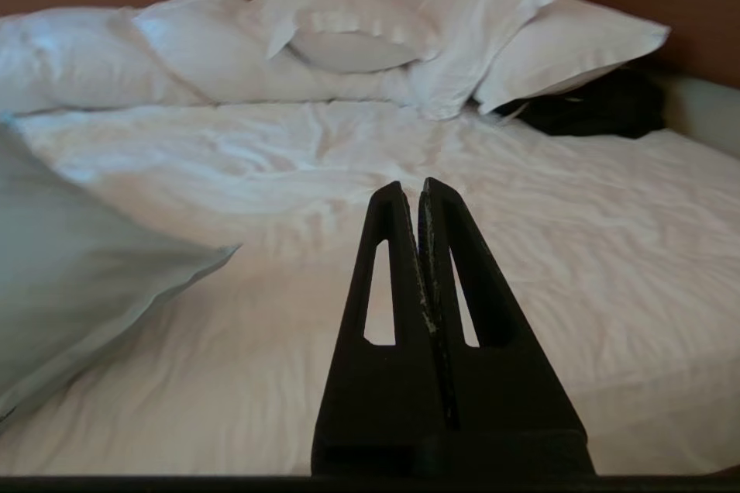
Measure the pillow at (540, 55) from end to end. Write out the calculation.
Real size ≈ 40.3 cm
Edge pixels: (479, 85), (627, 14)
Size in pixels = √((627 - 479)² + (85 - 14)²) = 164 px
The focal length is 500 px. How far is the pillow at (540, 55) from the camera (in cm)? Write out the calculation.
Depth = focal length · real size / size in pixels = 500 · 40.3 / 164 = 122.9 cm
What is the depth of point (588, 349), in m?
0.594
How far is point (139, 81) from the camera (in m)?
1.255
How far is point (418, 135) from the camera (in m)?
1.182
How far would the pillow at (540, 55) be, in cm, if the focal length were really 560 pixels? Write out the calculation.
Depth = focal length · real size / size in pixels = 560 · 40.3 / 164 = 137.6 cm
